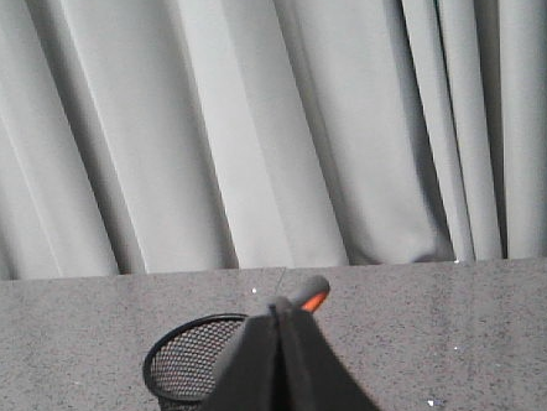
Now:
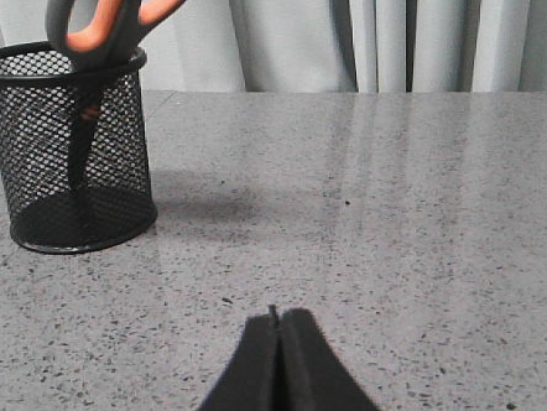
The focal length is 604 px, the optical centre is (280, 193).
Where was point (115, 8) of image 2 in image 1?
hidden
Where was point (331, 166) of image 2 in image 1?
[443, 383]
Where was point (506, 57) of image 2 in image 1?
out of view
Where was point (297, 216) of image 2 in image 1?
out of view
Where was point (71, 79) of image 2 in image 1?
hidden
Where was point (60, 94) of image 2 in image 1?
hidden
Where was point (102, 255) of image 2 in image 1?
out of view
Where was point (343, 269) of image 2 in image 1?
out of view
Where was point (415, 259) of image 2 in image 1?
out of view
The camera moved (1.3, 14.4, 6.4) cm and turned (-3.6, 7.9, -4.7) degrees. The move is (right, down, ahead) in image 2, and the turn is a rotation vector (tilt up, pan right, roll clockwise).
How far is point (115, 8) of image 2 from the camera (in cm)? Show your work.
Same point in image 1: hidden, so can't triangulate
Depth ≈ 26.7 cm
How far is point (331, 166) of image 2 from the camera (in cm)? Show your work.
Same point in image 1: (443, 383)
Lens distortion: small
With the camera's turn undone = (443, 383) rotated by (3.6, -7.9, 4.7) degrees = (341, 347)
Shift in y = 347 - 166 = 181 px
Pixels from centre = 347 - 193 = 154 px
Depth = (focal length * move down - pixels from centre * move ahead) / shift = (604 * 14.4 - 154 * 6.4) / 181 = (8697.6 - 985.6) / 181 = 7712 / 181 = 42.6 cm
